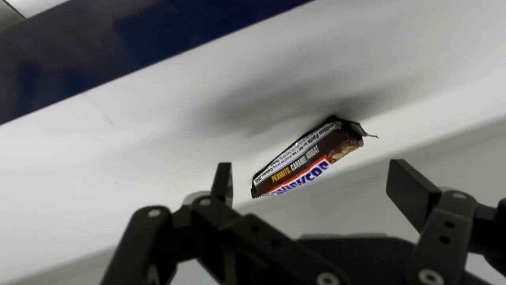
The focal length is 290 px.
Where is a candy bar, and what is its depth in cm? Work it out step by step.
Location: (308, 162)
Opposite edges: (296, 139), (319, 175)
Span in pixels = sqrt((319 - 296)^2 + (175 - 139)^2) = 43 px
Real span: about 3.4 cm
Distance from the camera = focal length * real span / span in pixels = 290 * 3.4 / 43 = 22.9 cm
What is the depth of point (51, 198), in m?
0.211
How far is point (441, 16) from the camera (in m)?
0.150
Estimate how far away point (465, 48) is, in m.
0.181
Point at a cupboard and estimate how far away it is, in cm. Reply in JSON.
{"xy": [119, 166], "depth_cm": 19.7}
